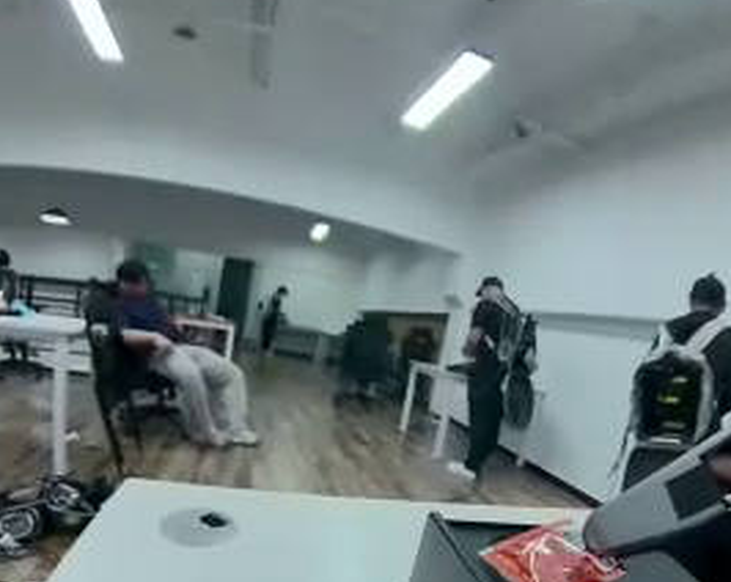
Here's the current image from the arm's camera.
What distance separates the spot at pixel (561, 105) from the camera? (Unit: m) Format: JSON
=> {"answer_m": 3.29}
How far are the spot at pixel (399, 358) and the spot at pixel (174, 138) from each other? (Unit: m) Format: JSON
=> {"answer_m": 3.32}
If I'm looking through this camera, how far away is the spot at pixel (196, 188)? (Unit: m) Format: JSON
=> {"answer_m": 4.13}
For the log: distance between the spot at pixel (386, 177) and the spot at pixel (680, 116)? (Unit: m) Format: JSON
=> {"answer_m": 2.79}
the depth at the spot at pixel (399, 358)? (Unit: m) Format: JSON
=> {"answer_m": 4.96}
